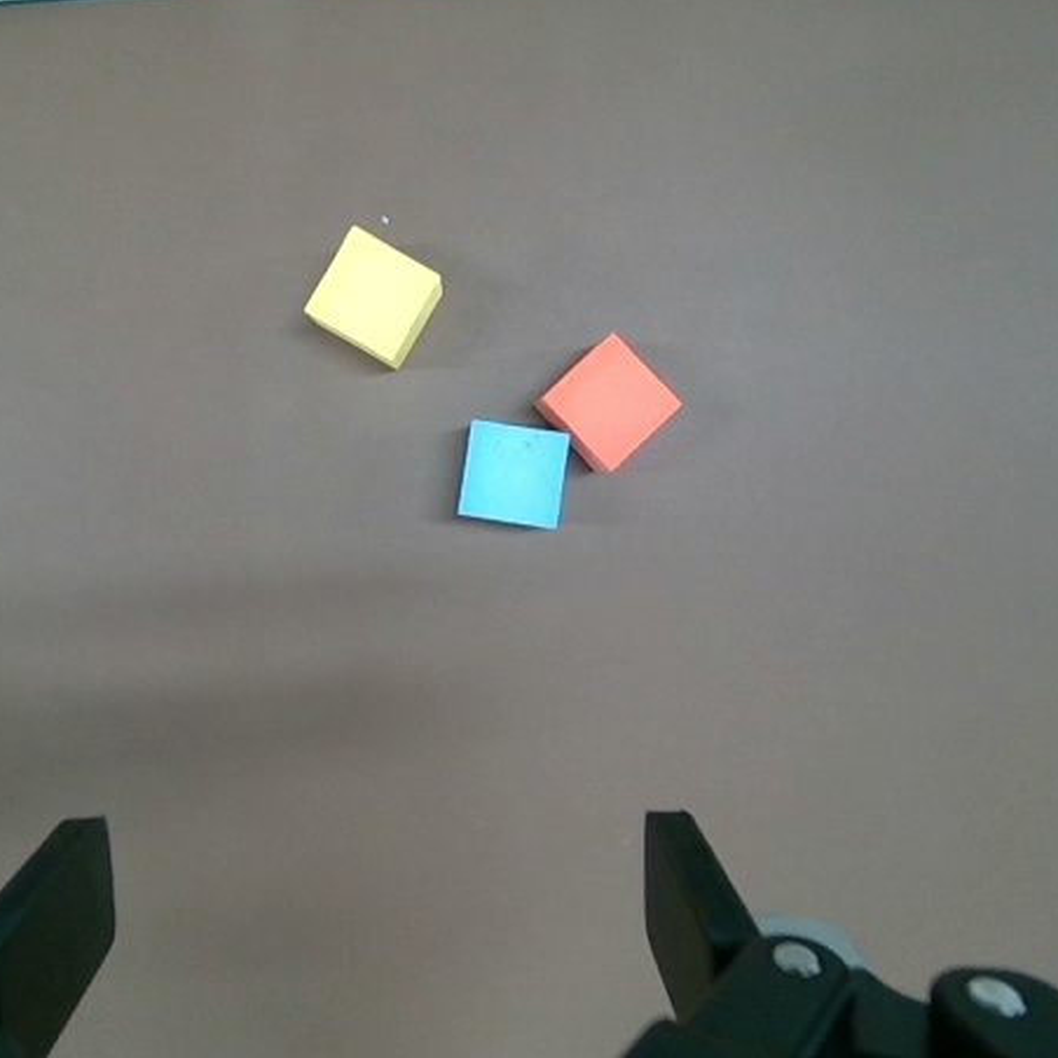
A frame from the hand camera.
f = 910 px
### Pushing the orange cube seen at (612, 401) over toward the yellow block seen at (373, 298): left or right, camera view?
Left.

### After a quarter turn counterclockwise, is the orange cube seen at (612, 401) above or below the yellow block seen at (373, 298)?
Above.

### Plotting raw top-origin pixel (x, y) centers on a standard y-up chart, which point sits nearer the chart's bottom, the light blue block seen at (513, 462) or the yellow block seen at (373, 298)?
The yellow block.

